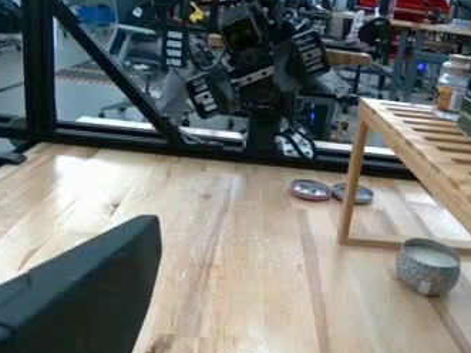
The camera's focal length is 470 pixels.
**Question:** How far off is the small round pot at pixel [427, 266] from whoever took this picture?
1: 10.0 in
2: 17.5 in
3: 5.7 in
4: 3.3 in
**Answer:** 2

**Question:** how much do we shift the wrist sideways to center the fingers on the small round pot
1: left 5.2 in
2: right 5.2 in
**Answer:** 2

